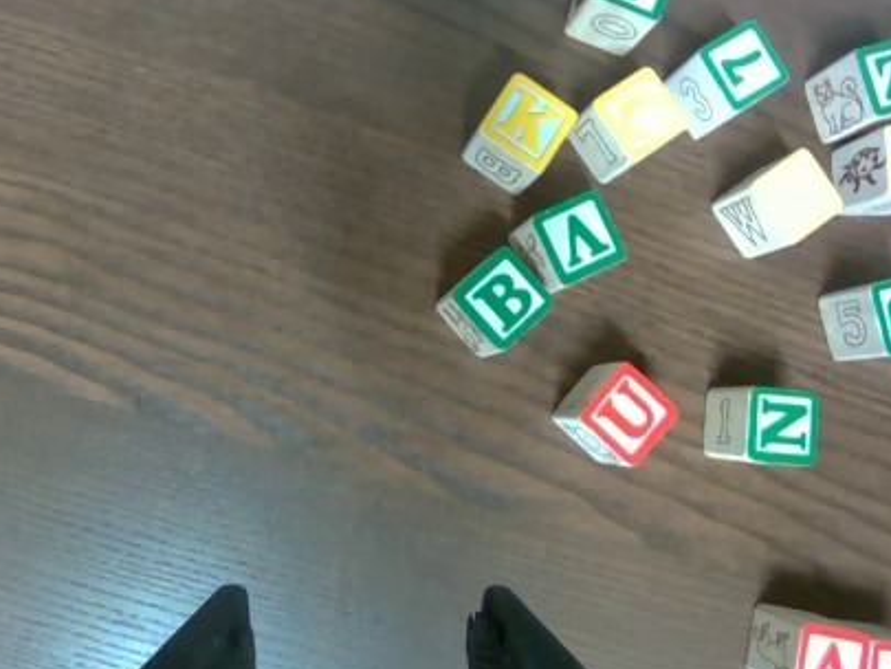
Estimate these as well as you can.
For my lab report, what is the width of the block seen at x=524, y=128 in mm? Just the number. 29
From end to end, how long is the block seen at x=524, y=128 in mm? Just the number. 41
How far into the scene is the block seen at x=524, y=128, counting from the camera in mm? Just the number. 276
